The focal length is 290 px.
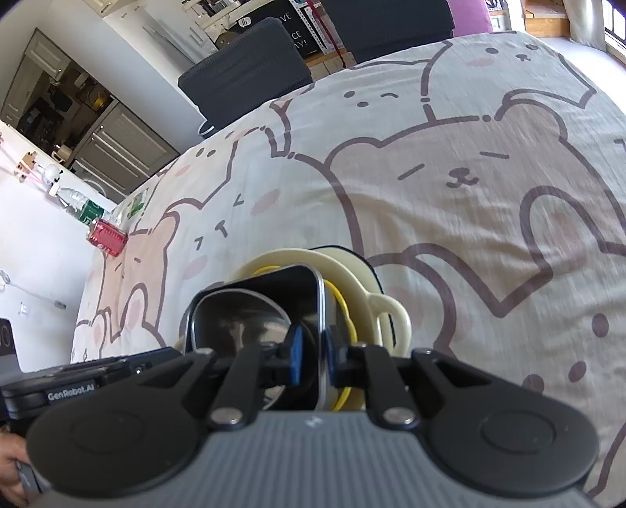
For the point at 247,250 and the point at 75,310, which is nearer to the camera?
the point at 247,250

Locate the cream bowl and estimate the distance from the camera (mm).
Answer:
(383, 301), 189 mm

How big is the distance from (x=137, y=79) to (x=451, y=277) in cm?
238.2

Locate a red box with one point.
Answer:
(107, 237)

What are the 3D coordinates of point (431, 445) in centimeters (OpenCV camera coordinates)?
(2.3, 3.5, 4.7)

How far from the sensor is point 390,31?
62.0cm

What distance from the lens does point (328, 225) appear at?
1.070ft

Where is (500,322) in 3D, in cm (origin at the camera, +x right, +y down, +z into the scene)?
(15.5, 4.5, 20.3)

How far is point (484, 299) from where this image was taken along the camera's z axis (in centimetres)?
21.7

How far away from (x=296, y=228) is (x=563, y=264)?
292 millimetres

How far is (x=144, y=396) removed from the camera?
0.057 meters

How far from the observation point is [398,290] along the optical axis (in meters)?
0.259

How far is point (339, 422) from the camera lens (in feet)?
0.182

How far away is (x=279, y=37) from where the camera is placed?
0.619 metres

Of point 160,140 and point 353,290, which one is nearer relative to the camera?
point 353,290

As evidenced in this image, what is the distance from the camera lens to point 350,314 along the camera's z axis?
0.661ft

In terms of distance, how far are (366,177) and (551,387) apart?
11.47 inches

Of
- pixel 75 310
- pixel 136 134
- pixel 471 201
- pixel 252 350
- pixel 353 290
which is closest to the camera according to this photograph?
pixel 252 350

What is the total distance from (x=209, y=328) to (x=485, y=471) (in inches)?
7.46
